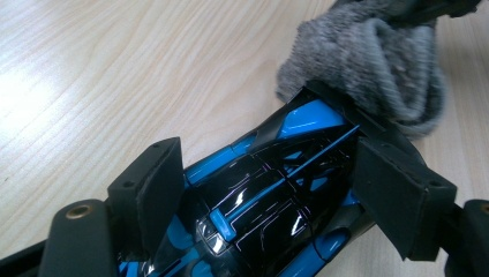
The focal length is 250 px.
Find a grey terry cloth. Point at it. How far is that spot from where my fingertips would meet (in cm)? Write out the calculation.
Where the fingertips would meet: at (266, 155), depth ~ 11.4 cm
Grey terry cloth: at (373, 59), depth ~ 11.2 cm
Forward = object depth - fingertip depth = 11.2 - 11.4 = -0.2 cm
Right of the fingertips ~ 4.8 cm
Down from the fingertips ~ -4.3 cm
Distance = sqrt(forward**2 + right**2 + down**2) = sqrt((-0.2)**2 + 4.8**2 + (-4.3)**2) = 6.4 cm
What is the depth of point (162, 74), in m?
0.176
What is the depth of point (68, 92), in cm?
16.1
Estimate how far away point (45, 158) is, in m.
0.134
